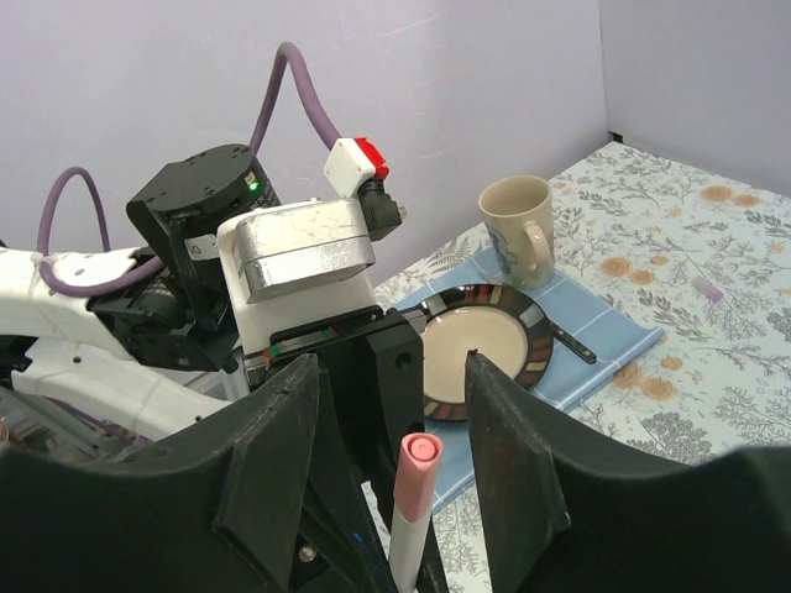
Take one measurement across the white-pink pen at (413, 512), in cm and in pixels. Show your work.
Actual size ~ 1.2 cm
Edge pixels: (394, 509), (430, 516)
Apparent size = sqrt((430 - 394)**2 + (516 - 509)**2) = 37 px
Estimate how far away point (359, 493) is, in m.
0.193
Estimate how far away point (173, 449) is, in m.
0.077
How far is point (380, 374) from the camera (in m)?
0.191
